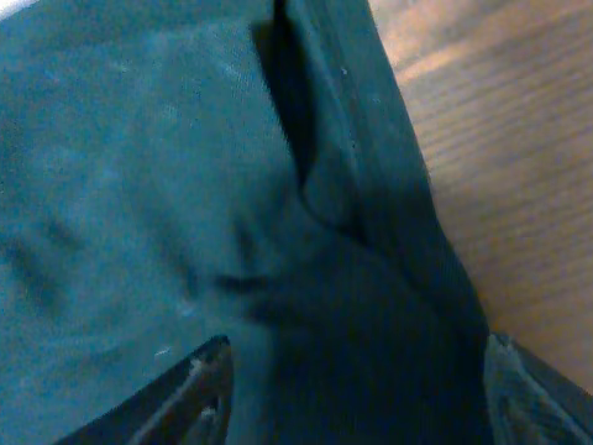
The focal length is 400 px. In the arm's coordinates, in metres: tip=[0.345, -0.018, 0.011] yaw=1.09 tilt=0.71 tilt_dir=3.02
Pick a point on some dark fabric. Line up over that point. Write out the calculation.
Dark fabric: at (199, 205)
Where the gripper would land: (377, 358)
Error right in the picture ~ -0.064 m
Error up in the picture ~ 0.049 m
Picture right, in the arm's axes = (cos(yaw), sin(yaw)) = (cos(1.09), sin(1.09)) = (0.462, 0.887)
Picture up, in the arm's axes = (-sin(yaw), cos(yaw)) = (-0.887, 0.462)
Move = error right * picture right + error up * picture up = -0.064 * (0.462, 0.887) + 0.049 * (-0.887, 0.462) = (-0.073, -0.034) m
Target = tip + move = (0.345, -0.018) + (-0.073, -0.034) = (0.272, -0.052) m
Length of the move = sqrt((-0.073)**2 + (-0.034)**2) = 0.081 m
Already lined up (within 0.02 m)? 0.081 >= 0.02, so no
